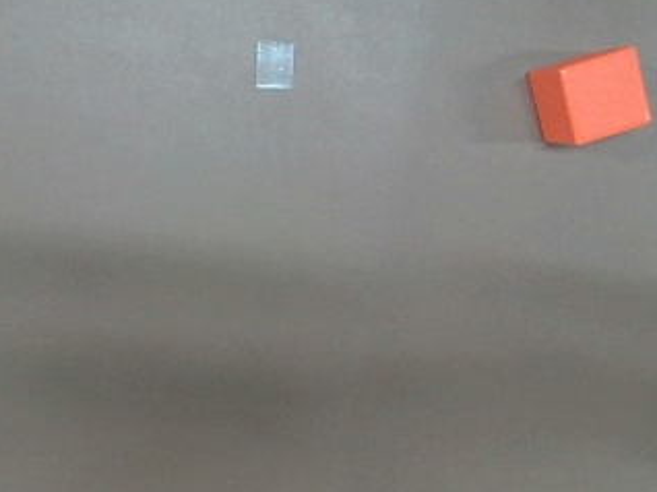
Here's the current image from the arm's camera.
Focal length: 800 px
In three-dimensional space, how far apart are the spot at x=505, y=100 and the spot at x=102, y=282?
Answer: Roughly 296 millimeters.
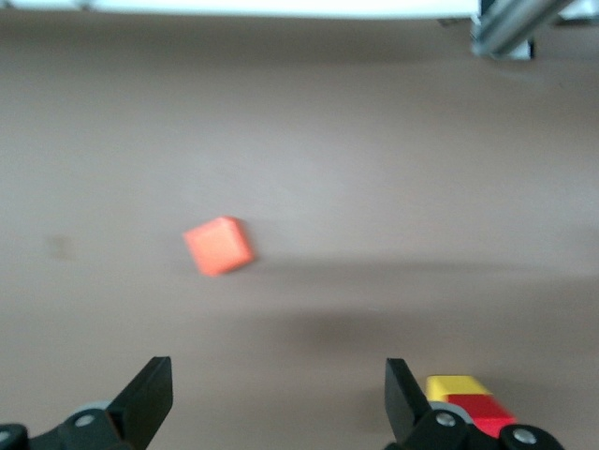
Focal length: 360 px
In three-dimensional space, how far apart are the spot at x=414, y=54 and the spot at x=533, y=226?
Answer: Roughly 251 millimeters.
